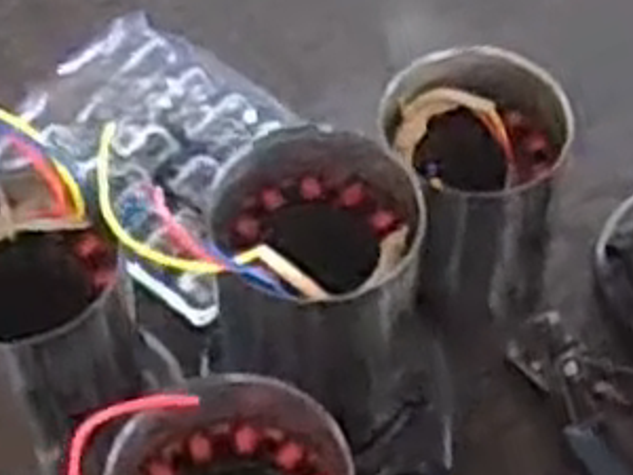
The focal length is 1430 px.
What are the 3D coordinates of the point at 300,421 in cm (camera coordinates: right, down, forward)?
(-0.6, 7.4, 57.6)

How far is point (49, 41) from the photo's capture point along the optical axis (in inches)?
37.53

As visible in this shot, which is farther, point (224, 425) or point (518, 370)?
point (518, 370)

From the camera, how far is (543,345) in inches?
29.71

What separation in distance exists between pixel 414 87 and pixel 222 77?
15.9 centimetres

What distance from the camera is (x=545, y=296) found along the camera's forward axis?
784 mm

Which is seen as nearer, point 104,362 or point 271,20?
point 104,362

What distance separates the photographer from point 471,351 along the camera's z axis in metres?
0.75

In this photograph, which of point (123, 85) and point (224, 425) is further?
point (123, 85)

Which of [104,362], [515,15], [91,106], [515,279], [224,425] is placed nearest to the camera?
[224,425]

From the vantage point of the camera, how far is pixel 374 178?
24.84 inches

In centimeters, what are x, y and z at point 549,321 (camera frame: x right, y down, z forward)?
(12.4, 4.5, 75.9)

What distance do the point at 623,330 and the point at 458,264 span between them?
9.2 centimetres

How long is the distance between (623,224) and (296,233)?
0.578 feet

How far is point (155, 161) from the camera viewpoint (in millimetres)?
814

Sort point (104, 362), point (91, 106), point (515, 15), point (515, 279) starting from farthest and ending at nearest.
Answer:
1. point (515, 15)
2. point (91, 106)
3. point (515, 279)
4. point (104, 362)

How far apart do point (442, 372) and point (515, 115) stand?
5.38 inches

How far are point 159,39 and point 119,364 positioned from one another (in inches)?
9.84

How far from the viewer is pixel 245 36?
34.36 inches

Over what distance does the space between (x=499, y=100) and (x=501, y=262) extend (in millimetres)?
84

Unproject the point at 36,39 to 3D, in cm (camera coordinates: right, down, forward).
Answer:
(-18.7, -13.3, 95.3)

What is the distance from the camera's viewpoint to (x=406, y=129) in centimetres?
72.3

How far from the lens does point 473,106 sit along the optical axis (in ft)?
2.38
